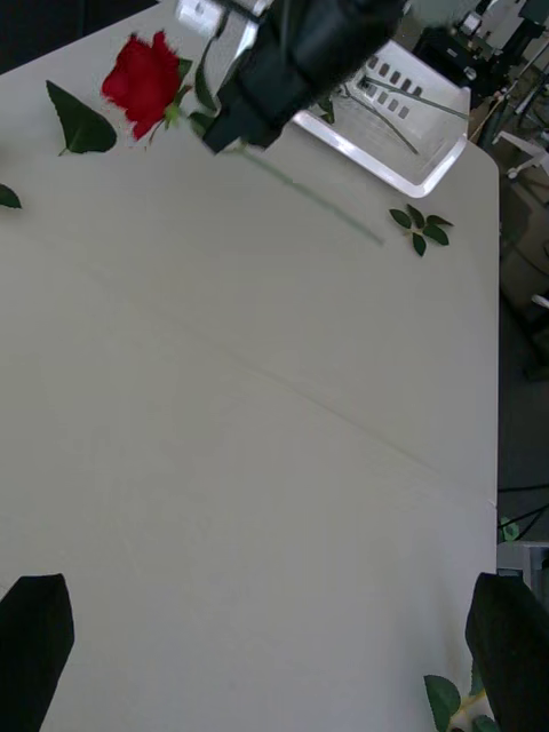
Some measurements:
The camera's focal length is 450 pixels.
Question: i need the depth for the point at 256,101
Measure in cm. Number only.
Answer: 39.5

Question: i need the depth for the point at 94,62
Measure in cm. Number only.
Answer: 59.8

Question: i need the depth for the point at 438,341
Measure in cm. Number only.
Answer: 59.5

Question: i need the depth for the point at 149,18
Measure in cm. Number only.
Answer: 71.6

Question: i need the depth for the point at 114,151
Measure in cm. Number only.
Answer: 52.6

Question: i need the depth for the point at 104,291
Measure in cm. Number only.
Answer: 42.5

